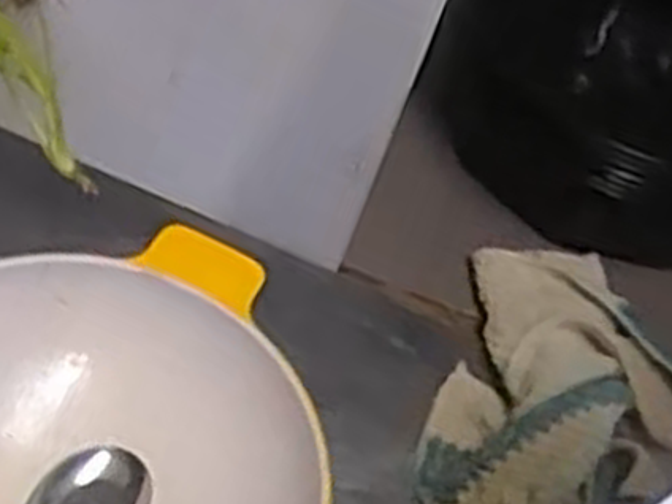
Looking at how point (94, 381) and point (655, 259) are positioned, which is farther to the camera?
point (655, 259)

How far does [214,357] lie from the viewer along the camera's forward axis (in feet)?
1.735

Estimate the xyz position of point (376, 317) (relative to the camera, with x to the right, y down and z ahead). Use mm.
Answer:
(20, 32, 634)

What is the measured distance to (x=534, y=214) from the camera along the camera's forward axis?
691 mm

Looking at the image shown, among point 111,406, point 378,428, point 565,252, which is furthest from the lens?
point 565,252

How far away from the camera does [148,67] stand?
182.5 centimetres

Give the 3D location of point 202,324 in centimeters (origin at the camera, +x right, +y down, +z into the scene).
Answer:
(-5.6, 3.0, 53.1)

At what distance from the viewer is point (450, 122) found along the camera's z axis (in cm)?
71.4

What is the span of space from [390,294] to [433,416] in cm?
7.4

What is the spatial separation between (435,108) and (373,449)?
225 millimetres

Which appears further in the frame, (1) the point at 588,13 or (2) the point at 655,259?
(1) the point at 588,13

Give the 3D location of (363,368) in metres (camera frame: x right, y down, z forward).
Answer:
(0.013, 0.056, 0.616)

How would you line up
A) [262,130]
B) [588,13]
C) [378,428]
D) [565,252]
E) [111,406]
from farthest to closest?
[262,130], [588,13], [565,252], [378,428], [111,406]

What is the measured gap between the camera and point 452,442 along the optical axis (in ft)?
1.933

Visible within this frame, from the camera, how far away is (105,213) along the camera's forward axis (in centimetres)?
62.7

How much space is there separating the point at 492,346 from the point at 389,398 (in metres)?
0.062

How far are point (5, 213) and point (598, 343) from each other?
11.63 inches

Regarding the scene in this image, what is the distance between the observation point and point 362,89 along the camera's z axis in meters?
1.865

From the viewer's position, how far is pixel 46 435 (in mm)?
530

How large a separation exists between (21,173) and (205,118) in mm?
1202

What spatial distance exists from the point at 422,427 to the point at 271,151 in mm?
1248

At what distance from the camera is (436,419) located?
0.598 metres
